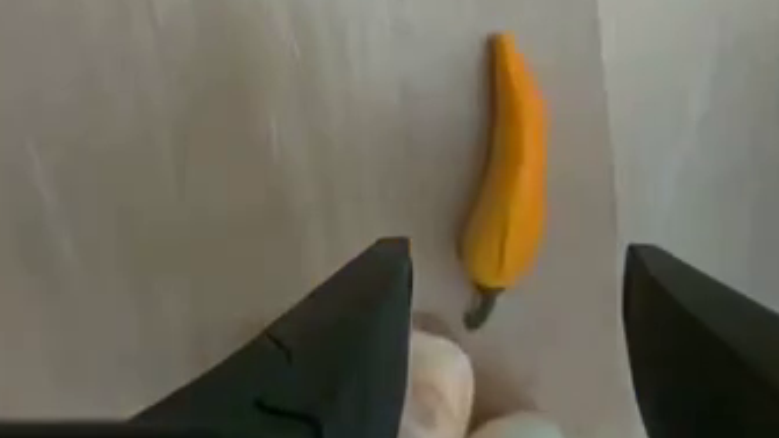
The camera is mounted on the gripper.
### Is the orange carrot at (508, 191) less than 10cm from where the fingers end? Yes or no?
Yes.

